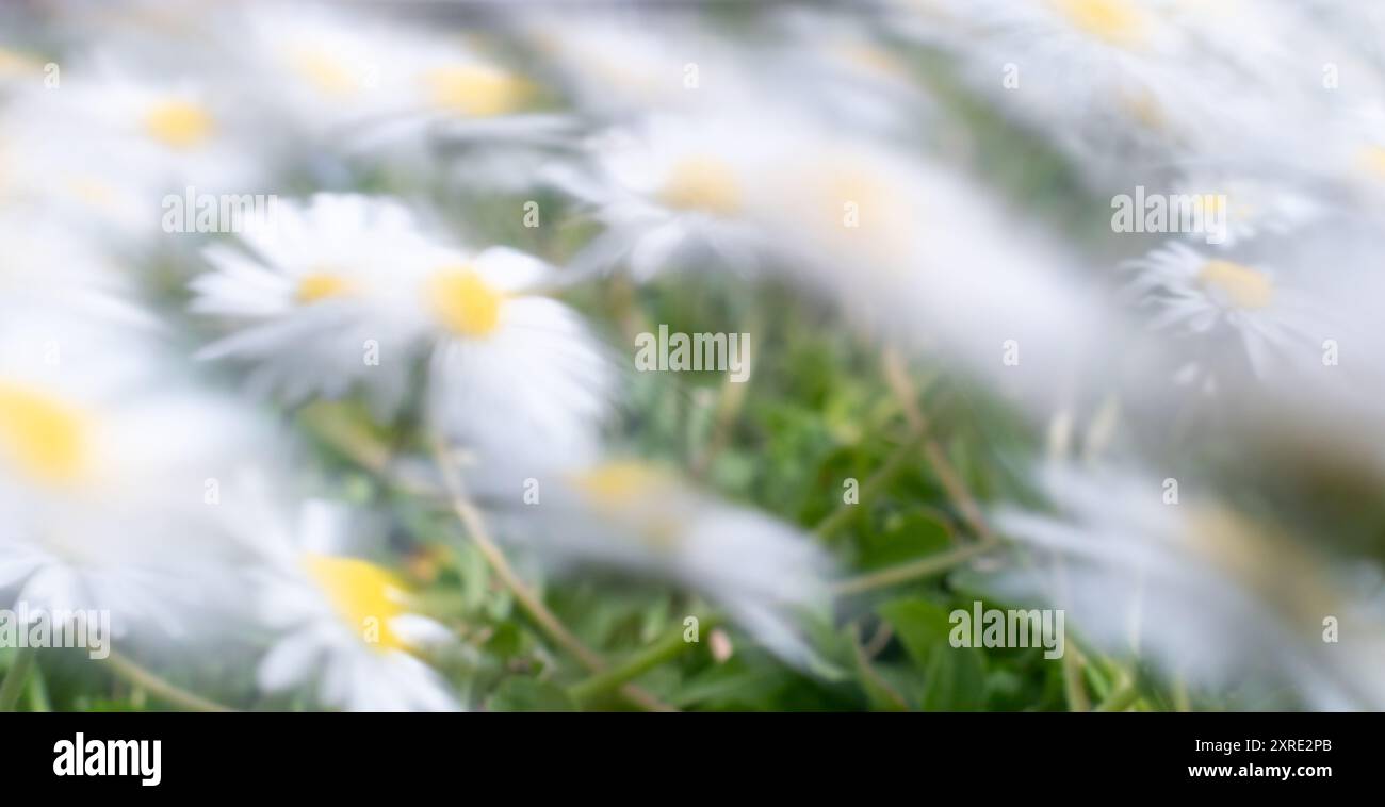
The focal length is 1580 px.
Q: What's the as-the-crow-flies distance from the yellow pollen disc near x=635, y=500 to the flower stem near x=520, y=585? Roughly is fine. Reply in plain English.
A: It's about 1 cm.
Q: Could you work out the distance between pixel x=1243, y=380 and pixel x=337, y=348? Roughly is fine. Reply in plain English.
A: They're about 6 cm apart.
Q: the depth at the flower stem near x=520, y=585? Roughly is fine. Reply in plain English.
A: About 12 cm from the camera.
